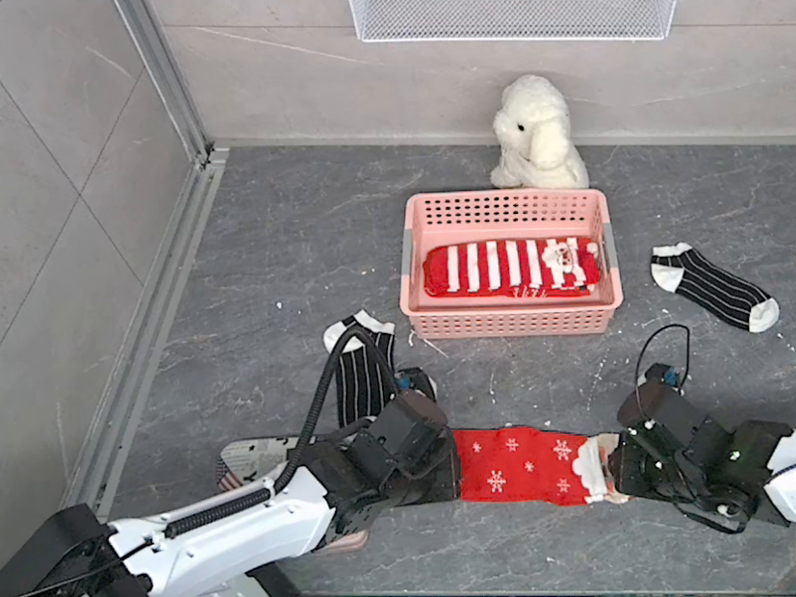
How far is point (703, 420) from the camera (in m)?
0.678
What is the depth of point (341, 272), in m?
1.070
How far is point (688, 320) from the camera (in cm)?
101.4
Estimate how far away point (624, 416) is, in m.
0.701
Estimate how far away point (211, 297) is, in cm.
103.9
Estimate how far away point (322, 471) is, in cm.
62.3
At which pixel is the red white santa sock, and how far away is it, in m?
(510, 268), 1.022 m
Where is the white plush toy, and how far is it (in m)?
(530, 126), 0.995 m
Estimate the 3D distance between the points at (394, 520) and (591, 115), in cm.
72.5
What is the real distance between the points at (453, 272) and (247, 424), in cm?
34.0
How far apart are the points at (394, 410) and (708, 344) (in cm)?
50.4
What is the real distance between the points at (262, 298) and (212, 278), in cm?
9.4
